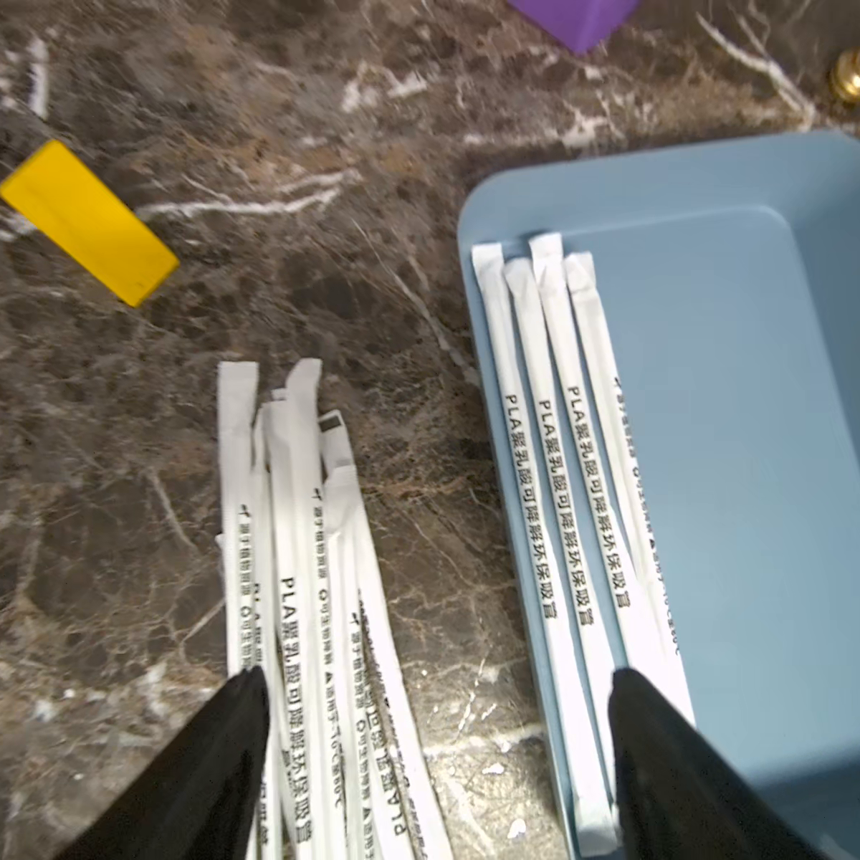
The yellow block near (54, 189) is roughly 29 millimetres across.
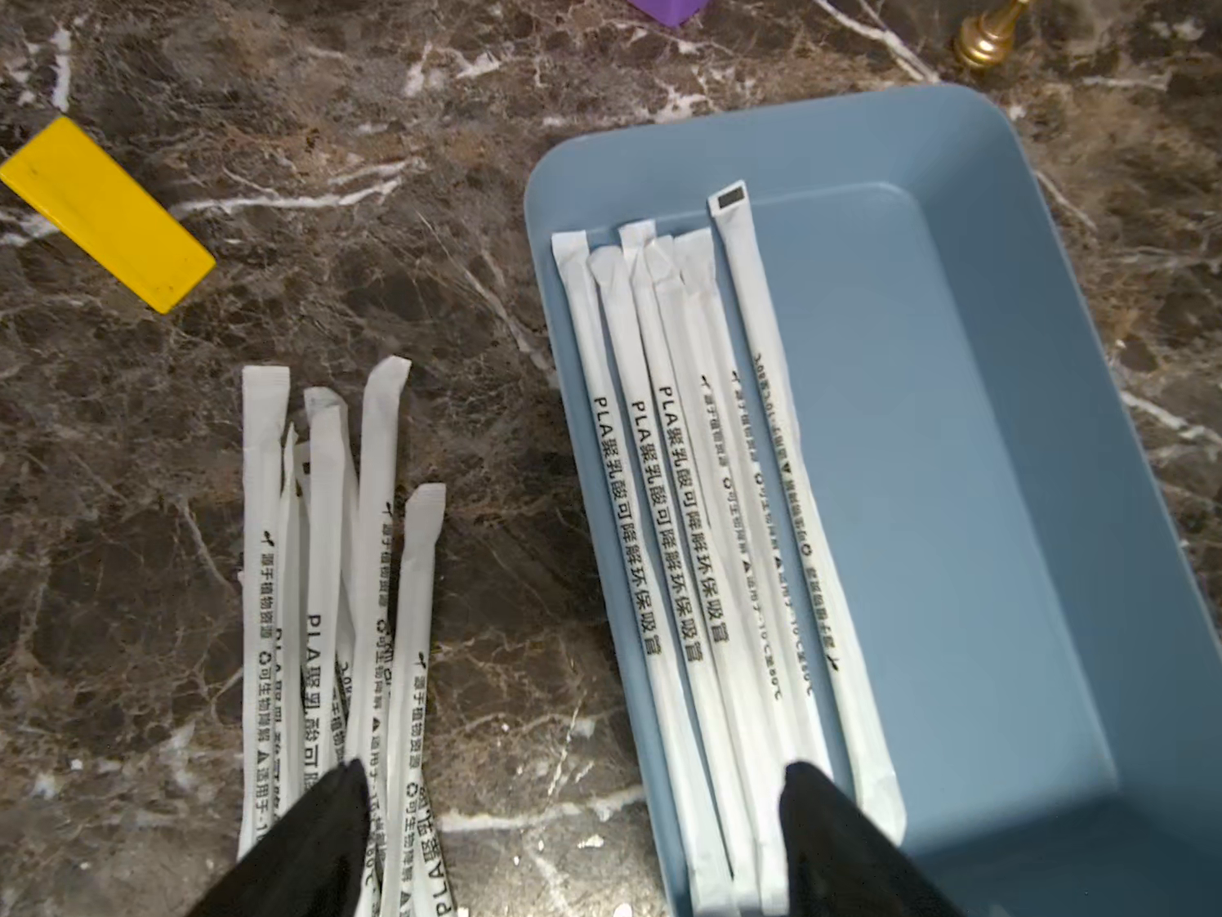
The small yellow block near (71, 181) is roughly 29 millimetres across.
